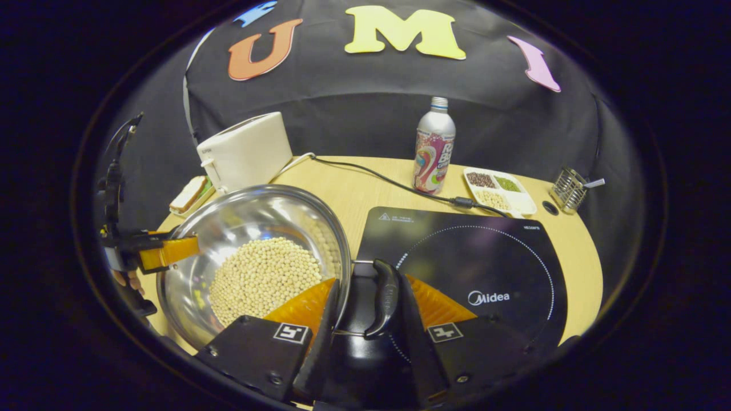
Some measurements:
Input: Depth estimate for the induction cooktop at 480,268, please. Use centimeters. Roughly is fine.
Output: 16cm
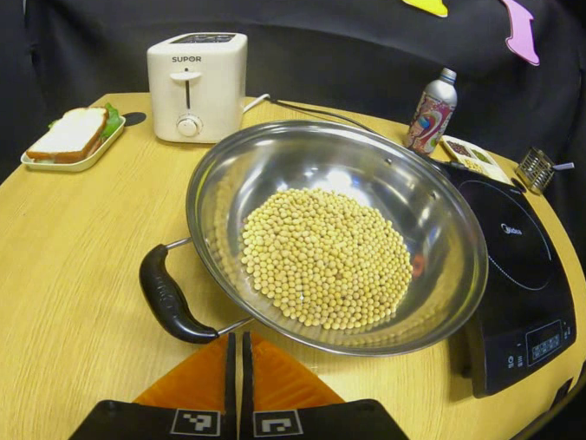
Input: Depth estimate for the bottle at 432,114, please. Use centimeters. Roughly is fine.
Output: 39cm
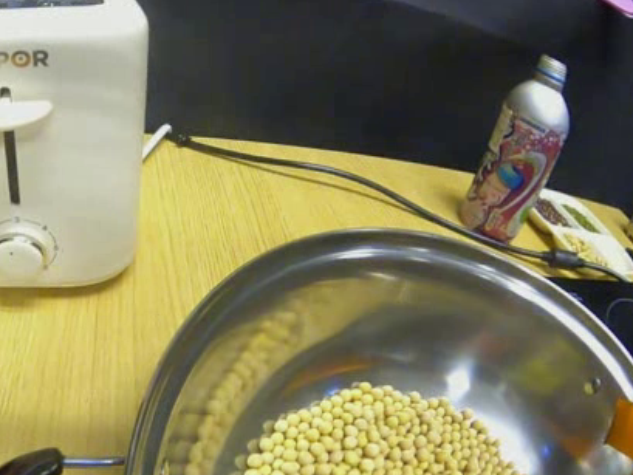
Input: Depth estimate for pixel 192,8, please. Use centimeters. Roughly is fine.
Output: 45cm
